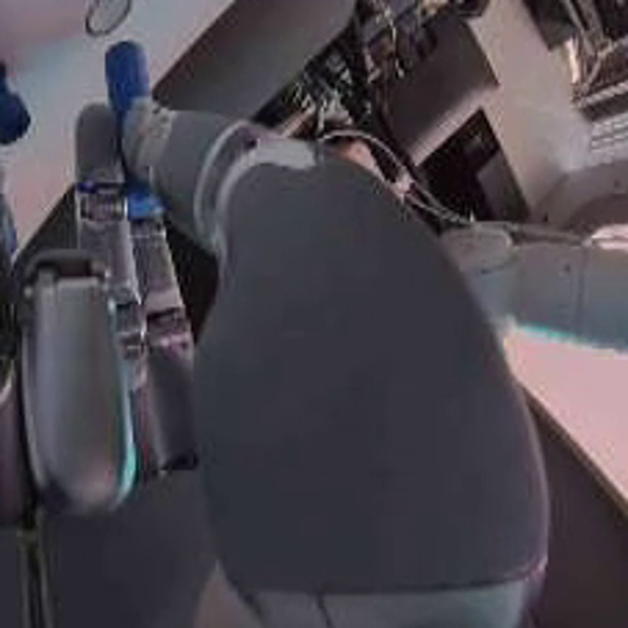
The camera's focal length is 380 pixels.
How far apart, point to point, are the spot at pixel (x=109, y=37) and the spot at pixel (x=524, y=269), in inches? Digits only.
18.1

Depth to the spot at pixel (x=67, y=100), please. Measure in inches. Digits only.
5.1

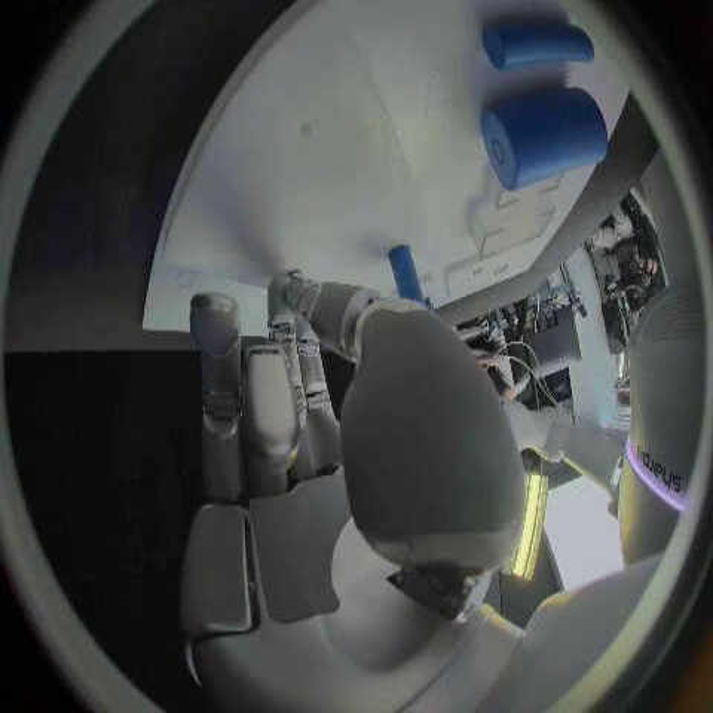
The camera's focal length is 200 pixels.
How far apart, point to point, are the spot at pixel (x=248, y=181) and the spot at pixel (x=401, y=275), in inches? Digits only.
3.8

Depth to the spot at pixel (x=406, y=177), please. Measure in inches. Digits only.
3.2

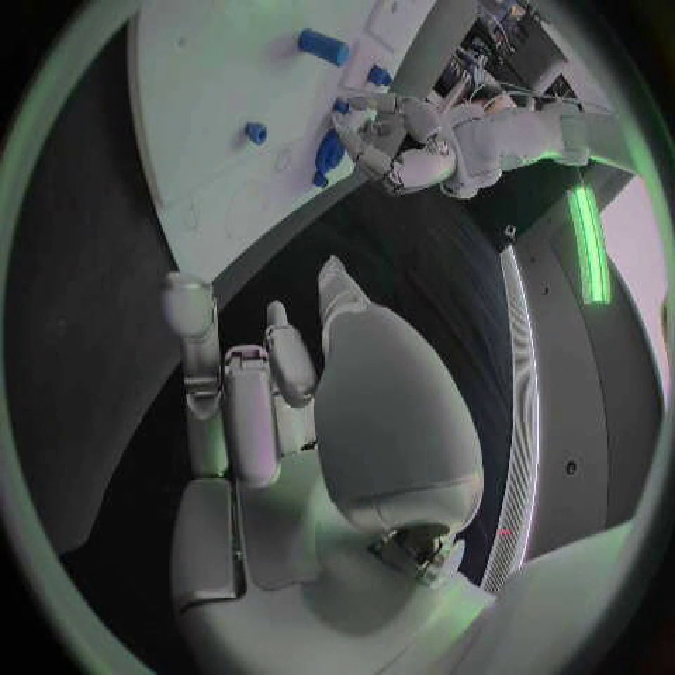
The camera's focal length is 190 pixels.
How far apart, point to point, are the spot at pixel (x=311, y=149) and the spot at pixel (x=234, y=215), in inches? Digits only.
5.0

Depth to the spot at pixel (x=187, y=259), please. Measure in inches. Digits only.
5.7

